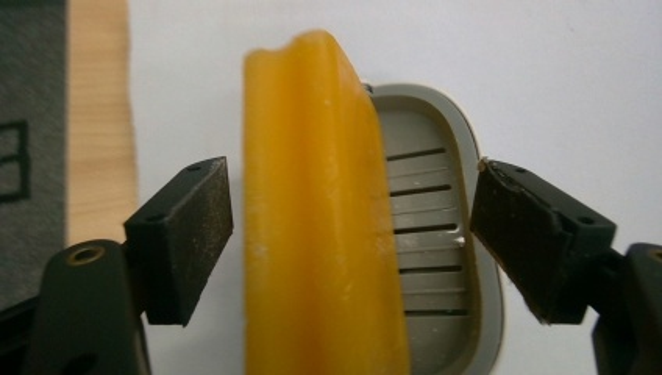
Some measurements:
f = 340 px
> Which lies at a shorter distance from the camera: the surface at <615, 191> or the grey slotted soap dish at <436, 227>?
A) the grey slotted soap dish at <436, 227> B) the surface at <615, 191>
A) the grey slotted soap dish at <436, 227>
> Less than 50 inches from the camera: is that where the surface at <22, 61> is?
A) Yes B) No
A) Yes
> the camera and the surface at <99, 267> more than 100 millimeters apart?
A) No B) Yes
A) No
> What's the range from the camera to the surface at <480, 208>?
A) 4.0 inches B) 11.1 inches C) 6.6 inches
A) 4.0 inches
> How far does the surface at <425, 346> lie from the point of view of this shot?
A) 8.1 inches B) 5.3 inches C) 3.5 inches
B) 5.3 inches
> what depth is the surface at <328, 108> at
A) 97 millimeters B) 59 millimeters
A) 97 millimeters
